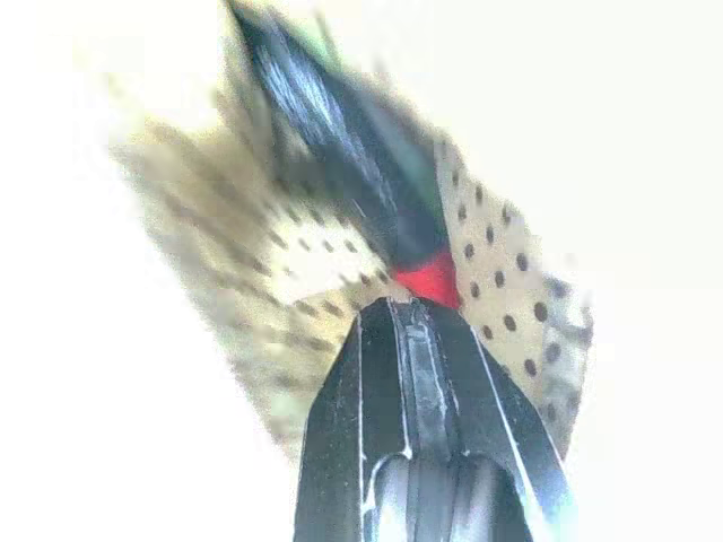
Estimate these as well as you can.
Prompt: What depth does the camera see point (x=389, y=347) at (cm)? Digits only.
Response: 7.2

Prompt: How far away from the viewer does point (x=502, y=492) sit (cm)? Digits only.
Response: 5.7

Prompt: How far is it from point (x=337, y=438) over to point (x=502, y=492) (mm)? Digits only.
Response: 23

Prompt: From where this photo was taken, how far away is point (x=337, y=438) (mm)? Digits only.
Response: 61

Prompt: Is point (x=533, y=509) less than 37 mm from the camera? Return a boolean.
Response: False

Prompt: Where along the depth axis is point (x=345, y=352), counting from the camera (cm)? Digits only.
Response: 7.4

